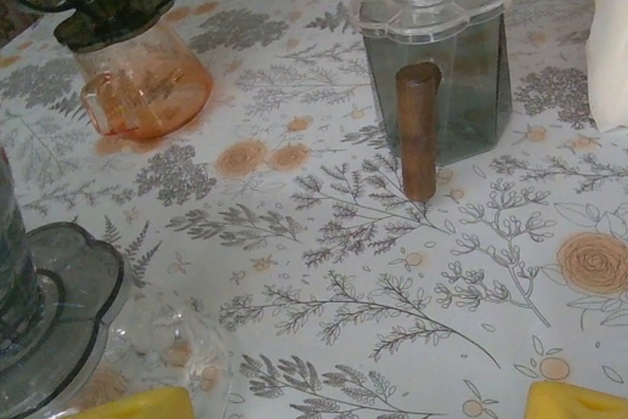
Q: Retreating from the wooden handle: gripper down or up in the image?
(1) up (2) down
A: (2) down
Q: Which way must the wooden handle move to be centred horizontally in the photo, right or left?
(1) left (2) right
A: (1) left
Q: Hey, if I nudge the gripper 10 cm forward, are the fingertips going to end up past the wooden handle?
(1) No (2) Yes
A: (1) No
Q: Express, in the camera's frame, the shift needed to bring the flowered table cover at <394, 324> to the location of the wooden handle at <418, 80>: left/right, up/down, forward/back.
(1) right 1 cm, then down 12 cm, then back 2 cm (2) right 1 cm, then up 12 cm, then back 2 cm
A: (2) right 1 cm, then up 12 cm, then back 2 cm
